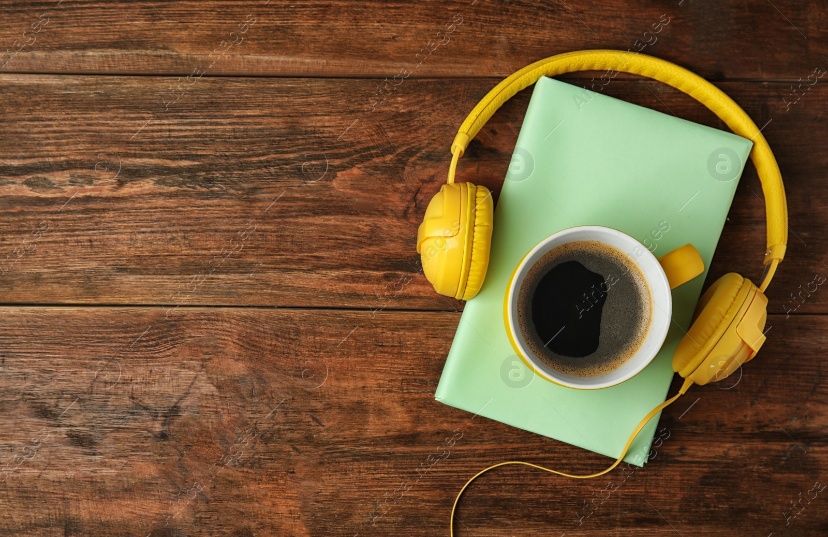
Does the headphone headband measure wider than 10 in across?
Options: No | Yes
No

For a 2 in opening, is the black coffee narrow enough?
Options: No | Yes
No

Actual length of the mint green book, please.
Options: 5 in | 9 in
9 in

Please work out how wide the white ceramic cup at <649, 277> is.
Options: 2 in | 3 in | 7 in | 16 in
3 in

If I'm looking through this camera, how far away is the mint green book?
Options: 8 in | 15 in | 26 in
15 in

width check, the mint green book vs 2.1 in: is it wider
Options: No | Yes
Yes

